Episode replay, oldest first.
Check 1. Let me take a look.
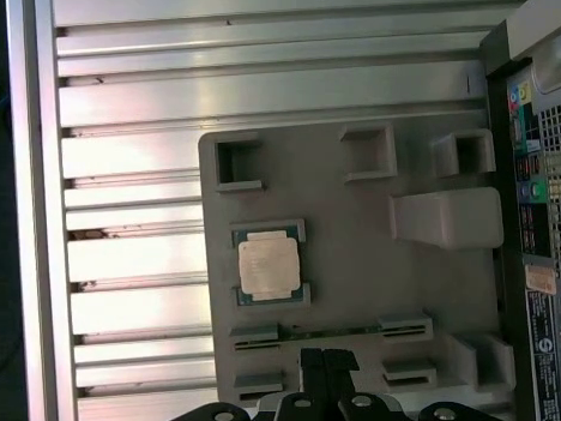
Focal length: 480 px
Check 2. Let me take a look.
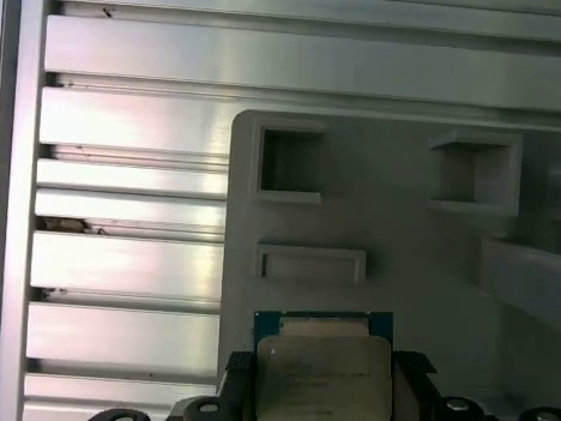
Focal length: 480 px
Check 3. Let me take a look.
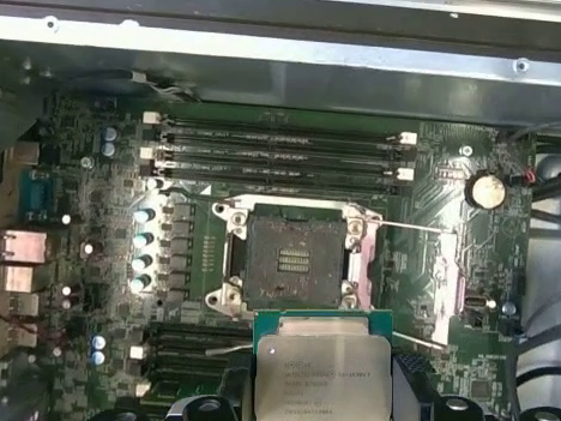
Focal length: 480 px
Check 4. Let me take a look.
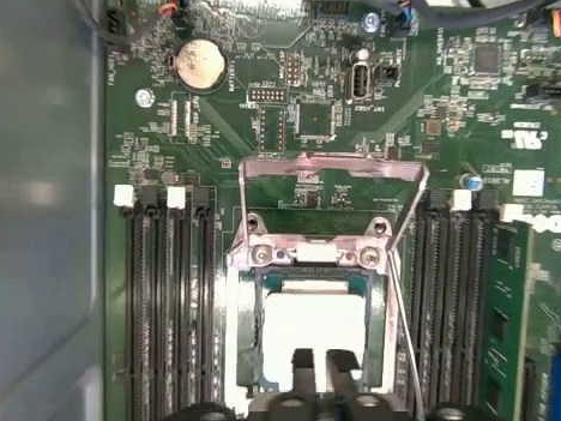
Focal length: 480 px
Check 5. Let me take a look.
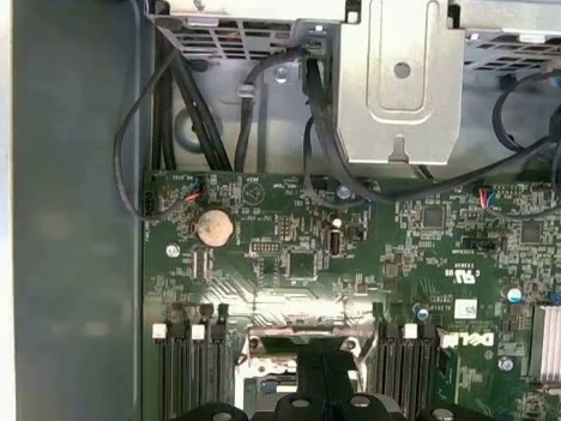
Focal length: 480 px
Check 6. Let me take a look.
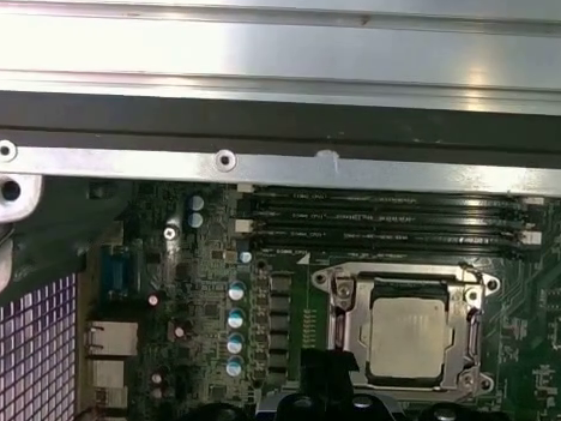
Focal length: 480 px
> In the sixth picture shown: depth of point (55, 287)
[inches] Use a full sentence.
The depth of point (55, 287) is 8.2 in.
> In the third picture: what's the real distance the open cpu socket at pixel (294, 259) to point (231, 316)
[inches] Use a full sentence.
Measured in 3D, the distance from the open cpu socket at pixel (294, 259) to point (231, 316) is 2.0 in.
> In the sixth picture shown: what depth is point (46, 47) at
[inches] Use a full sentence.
The camera is separated from point (46, 47) by 10.8 in.
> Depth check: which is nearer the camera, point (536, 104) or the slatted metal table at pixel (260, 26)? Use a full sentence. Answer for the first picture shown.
Of point (536, 104) and the slatted metal table at pixel (260, 26), the camera is closer to point (536, 104).
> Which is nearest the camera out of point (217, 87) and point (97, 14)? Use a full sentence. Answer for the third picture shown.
Checking point (217, 87) against point (97, 14), the one with less depth is point (97, 14).
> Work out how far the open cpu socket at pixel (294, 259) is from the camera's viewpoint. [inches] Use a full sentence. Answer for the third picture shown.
The image puts the open cpu socket at pixel (294, 259) at a depth of 11.4 in.
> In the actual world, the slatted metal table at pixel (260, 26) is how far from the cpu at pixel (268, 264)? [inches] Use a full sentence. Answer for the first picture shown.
The straight-line distance between the slatted metal table at pixel (260, 26) and the cpu at pixel (268, 264) is 7.3 in.
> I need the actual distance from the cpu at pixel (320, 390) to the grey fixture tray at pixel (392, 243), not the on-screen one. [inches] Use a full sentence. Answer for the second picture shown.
The segment joining the cpu at pixel (320, 390) and the grey fixture tray at pixel (392, 243) has a length of 4.9 in.
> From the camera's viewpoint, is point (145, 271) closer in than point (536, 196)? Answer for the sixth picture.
No.
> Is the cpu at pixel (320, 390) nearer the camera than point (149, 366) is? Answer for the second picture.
Yes.
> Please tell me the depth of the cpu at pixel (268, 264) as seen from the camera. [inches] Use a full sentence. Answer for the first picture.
The cpu at pixel (268, 264) has a depth from the camera of 13.6 in.
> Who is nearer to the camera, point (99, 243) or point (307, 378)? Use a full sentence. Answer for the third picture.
Comparing point (99, 243) with point (307, 378), the nearer to the camera is point (307, 378).
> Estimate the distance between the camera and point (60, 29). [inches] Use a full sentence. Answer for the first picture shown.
The z-distance from the camera to point (60, 29) is 14.5 in.
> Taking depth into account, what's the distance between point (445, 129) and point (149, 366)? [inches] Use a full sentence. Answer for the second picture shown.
The distance of point (445, 129) from point (149, 366) is about 8.2 in.
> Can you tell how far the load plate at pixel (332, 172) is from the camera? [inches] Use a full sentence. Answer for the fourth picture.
Measured from the camera, the load plate at pixel (332, 172) is 8.1 in away.
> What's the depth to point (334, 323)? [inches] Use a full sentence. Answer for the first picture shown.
Point (334, 323) is at a depth of 14.2 in.
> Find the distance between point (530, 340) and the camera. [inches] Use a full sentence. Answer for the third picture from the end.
Point (530, 340) sits 8.6 in from the camera.
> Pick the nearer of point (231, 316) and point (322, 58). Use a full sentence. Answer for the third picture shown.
Checking point (231, 316) against point (322, 58), the one with less depth is point (322, 58).
